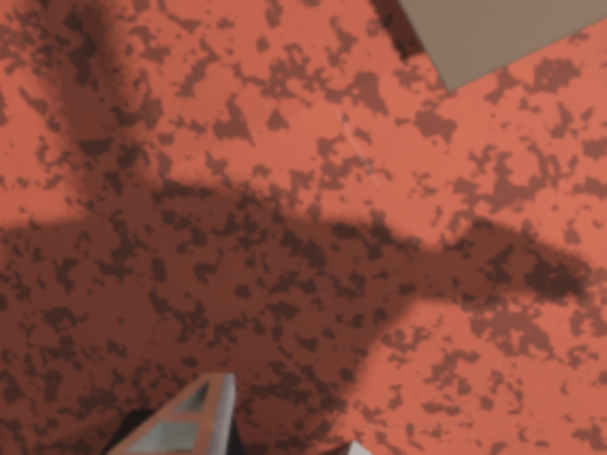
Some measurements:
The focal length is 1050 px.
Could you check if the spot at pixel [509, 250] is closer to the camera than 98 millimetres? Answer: no
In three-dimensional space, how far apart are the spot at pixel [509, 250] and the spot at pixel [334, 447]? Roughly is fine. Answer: My estimate is 79 millimetres.
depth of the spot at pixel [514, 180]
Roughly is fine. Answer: It's about 235 millimetres away.
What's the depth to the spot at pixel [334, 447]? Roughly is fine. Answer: Estimated at 284 millimetres.
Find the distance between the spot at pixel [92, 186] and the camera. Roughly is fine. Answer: Close to 266 millimetres.
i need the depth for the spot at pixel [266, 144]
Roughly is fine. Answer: Roughly 248 millimetres from the viewpoint.
